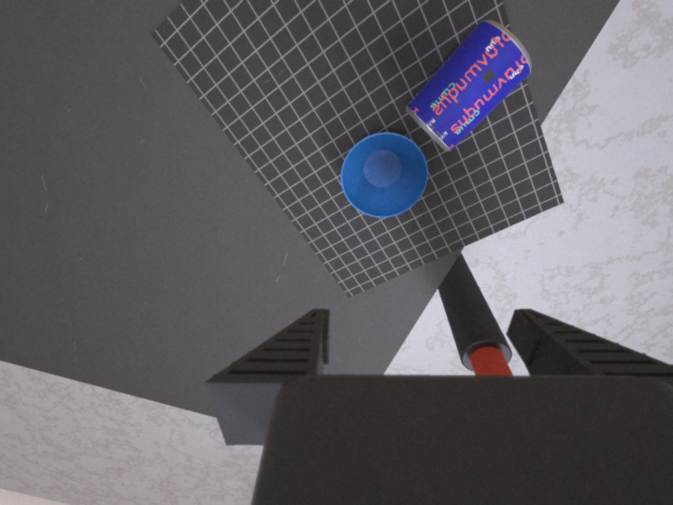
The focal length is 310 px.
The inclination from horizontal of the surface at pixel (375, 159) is 1 degree.
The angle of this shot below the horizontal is 59 degrees.
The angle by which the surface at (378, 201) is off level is 53 degrees.
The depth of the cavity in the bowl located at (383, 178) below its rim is 41 millimeters.
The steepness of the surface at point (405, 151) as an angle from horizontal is 51 degrees.
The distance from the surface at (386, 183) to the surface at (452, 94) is 143 millimeters.
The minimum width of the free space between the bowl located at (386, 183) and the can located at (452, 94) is 17 millimeters.
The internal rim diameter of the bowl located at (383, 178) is 105 millimeters.
